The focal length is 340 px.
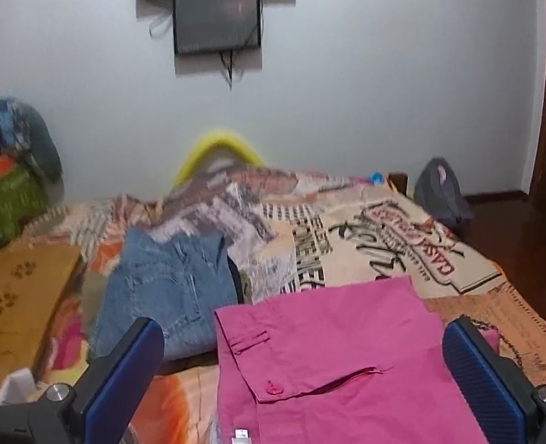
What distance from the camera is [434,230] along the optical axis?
26.24 inches

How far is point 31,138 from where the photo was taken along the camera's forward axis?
1.298 m

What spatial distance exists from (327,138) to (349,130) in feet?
0.413

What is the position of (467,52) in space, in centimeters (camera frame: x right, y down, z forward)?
(110.8, -100.0, 156.1)

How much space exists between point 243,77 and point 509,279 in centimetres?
159.7

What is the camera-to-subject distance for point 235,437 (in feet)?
0.896

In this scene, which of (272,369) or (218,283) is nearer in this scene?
(272,369)

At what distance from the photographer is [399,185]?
45.60 inches

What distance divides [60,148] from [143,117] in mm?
493

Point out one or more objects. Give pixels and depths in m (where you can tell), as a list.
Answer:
- glossy button (273,388): 0.313 m
- board (2,305)
- jeans (168,289): 0.494 m
- pants (356,422): 0.269 m

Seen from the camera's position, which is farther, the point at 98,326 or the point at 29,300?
the point at 29,300

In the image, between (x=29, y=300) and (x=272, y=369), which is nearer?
(x=272, y=369)

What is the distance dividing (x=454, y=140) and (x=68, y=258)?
2014 millimetres

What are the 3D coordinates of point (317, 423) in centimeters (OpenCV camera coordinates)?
(3.8, 18.6, 27.4)

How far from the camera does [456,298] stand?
19.74 inches

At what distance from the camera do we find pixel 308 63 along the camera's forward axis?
4.992 feet

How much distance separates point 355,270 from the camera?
0.541 metres

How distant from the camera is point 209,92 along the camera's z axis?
1.520m
